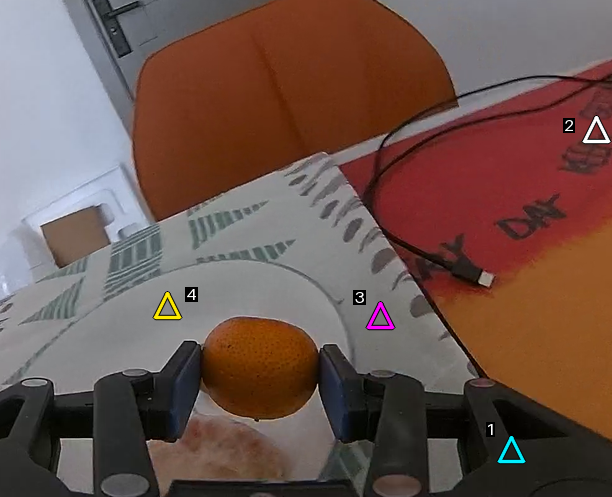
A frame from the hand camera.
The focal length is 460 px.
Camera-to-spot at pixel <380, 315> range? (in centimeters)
23.0 centimeters
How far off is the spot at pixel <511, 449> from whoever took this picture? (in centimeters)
6.4 centimeters
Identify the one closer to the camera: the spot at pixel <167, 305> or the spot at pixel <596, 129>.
The spot at pixel <167, 305>
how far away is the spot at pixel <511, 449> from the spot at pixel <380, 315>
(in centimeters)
16.6 centimeters
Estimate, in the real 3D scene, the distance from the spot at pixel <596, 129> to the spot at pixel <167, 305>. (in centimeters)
36.4 centimeters
